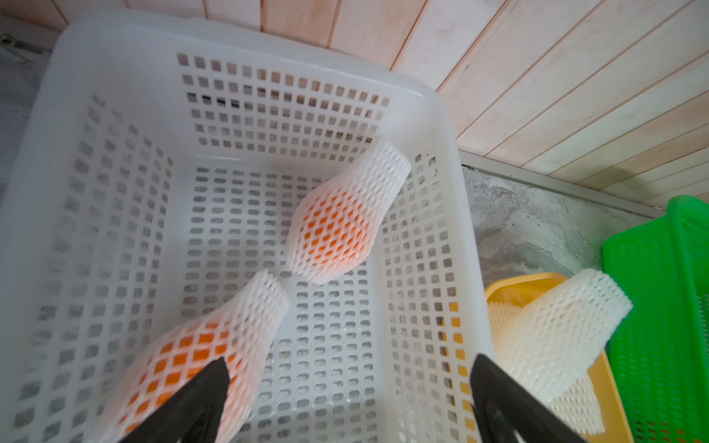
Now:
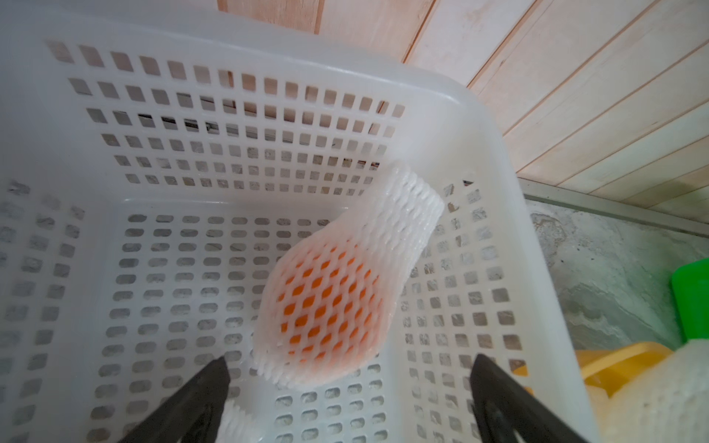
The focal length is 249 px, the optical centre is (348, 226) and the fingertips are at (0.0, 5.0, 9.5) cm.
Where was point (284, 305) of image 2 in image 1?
[308, 222]
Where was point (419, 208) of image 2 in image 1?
[394, 165]
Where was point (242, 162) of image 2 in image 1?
[277, 133]
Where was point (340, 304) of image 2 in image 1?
[342, 223]
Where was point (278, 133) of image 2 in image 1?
[304, 114]
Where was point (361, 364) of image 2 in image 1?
[353, 262]
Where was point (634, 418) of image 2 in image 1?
[533, 317]
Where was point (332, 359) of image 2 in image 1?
[336, 255]
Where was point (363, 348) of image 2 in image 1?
[355, 251]
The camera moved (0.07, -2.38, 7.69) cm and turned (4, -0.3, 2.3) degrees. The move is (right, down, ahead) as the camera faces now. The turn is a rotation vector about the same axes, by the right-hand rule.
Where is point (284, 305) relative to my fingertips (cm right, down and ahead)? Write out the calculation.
Match in image 1: (308, 222)
Lens distortion: small, but non-square pixels can throw off triangulation
Depth ~ 12.3 cm
Right of the camera ~ -3.1 cm
Down from the camera ~ 3.6 cm
From the fingertips = (right, down, depth) - fingertips = (-3.1, 3.6, 12.3) - (0.0, 5.0, 9.5) = (-3.1, -1.4, 2.8) cm
Between the fingers? no
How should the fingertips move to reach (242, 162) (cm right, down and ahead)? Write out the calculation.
Match in image 1: (277, 133)
Lens distortion: small
Without the rotation = (277, 133) rotated by (-4, 0.3, -2.3) degrees = (277, 155)
Shift in x = 277 - 242 = 35 px
Pixels from centre = 277 - 348 = -71 px
Depth = (focal length * move right - pixels from centre * move ahead) / shift = (249 * 0.07 - (-71) * 7.69) / 35 = (17.43 - (-545.99)) / 35 = 563.42 / 35 = 16.1 cm
Right of the camera ~ -6.9 cm
Down from the camera ~ -3.9 cm
From the fingertips = (right, down, depth) - fingertips = (-6.9, -3.9, 16.1) - (0.0, 5.0, 9.5) = (-6.9, -8.9, 6.6) cm
Between the fingers? no
